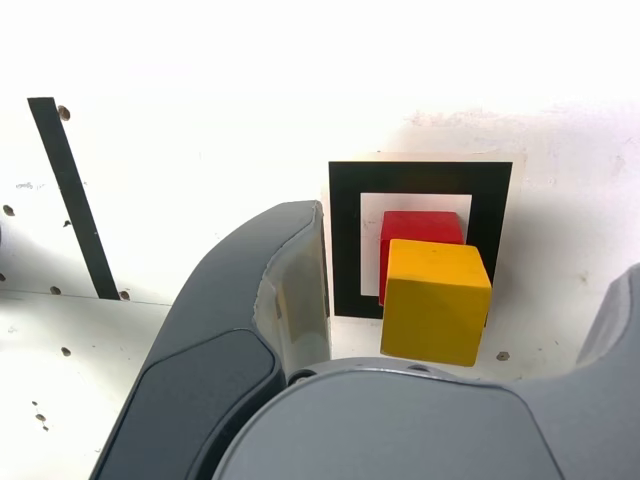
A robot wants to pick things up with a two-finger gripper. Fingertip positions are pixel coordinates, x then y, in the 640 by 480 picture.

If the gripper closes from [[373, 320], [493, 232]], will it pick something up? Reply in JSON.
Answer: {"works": true}

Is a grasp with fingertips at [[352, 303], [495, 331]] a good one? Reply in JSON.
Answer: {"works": true}

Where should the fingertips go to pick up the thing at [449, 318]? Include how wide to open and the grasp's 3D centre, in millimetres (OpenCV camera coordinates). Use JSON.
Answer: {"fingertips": [[364, 280], [496, 292]], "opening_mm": 62, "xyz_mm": [54, 22, 187]}

